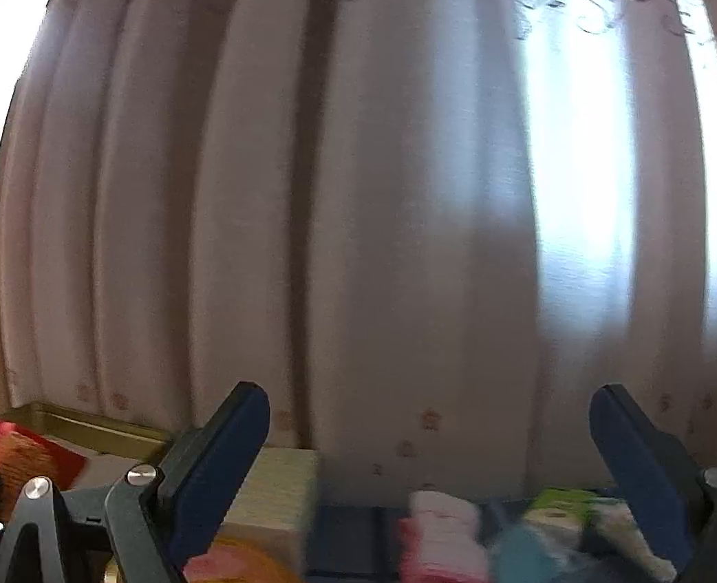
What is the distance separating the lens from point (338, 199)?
335 mm

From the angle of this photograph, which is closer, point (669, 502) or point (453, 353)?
point (669, 502)

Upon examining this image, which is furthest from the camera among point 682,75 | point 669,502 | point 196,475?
point 682,75

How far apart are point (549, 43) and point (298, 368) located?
0.394 meters

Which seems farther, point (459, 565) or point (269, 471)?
point (269, 471)

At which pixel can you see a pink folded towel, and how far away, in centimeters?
(441, 552), 22.3 centimeters

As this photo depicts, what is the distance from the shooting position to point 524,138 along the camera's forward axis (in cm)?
32.3

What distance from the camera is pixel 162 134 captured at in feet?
1.085

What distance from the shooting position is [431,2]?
307 millimetres

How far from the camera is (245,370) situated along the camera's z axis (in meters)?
0.351

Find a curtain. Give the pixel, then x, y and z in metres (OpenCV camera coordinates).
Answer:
[424, 139], at (0.050, -0.121, 0.321)

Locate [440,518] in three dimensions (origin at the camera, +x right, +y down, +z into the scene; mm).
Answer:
(52, 160, 263)

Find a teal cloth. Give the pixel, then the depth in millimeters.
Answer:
(523, 566), 209 millimeters

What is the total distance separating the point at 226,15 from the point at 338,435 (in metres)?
0.413

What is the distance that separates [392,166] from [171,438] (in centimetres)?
31.7

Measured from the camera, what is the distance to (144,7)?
0.293 meters

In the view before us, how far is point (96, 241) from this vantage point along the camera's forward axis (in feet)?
1.049

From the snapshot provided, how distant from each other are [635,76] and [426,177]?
237 mm

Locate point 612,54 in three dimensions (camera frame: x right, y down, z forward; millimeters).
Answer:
(238, -231, 310)

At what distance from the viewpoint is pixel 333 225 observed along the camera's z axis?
338 mm

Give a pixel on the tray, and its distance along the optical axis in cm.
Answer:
(80, 425), 36.4 cm
